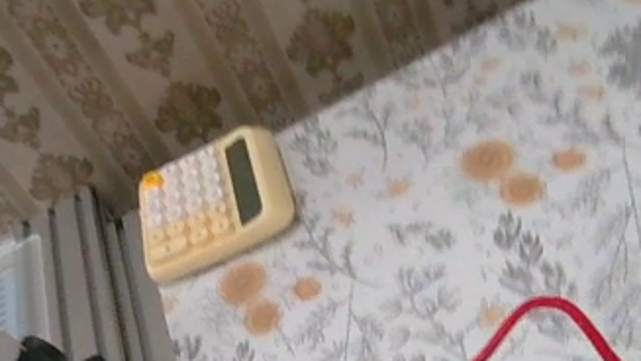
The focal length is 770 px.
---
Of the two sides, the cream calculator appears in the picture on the left.
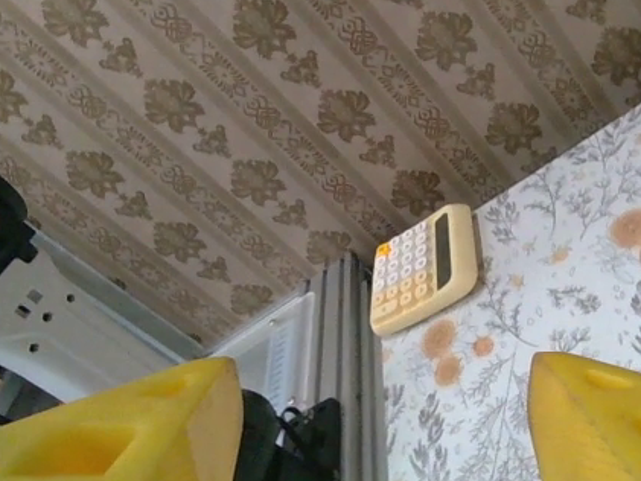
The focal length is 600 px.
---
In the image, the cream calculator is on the right.
